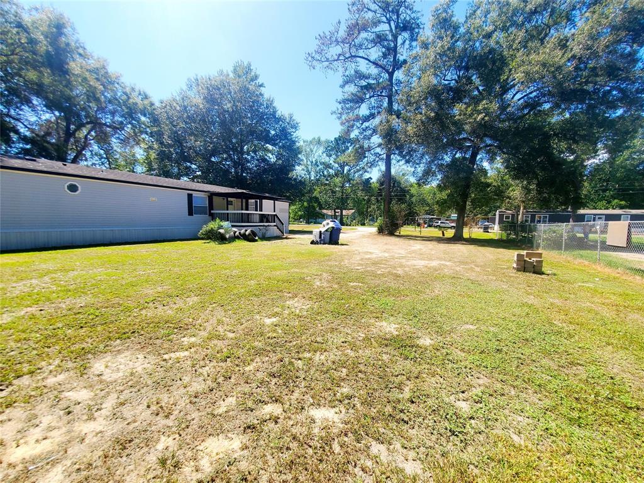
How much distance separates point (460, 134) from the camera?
15.1 metres

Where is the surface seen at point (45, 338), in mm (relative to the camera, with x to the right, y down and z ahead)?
(-3354, 1179, 2777)

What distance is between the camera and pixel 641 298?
15.4ft

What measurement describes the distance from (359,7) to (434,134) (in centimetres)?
1275

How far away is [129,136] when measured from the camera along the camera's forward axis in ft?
79.0

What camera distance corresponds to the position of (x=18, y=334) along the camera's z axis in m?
2.84

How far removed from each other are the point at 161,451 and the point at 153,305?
2.93 m

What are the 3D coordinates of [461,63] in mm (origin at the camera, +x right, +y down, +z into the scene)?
(9284, -11829, 15188)

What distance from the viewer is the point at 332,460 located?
4.93 feet

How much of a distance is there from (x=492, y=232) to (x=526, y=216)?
23.8 feet

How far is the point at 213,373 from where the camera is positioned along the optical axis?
2305mm

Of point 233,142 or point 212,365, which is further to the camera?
point 233,142

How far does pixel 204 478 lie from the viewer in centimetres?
136

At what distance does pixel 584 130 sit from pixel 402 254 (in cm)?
1351

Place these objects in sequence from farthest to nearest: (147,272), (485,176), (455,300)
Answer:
(485,176)
(147,272)
(455,300)

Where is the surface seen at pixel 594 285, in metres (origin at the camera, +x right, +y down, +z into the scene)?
(6.61, 1.08, 5.56)

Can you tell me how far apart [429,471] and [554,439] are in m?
1.03

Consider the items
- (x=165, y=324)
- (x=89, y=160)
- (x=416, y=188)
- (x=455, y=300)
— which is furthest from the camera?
(x=416, y=188)

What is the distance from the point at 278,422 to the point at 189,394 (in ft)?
2.92

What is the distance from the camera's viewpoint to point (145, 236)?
12.8 meters

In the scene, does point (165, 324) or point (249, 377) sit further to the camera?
point (165, 324)

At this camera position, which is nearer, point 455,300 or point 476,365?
point 476,365

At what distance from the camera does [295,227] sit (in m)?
32.6
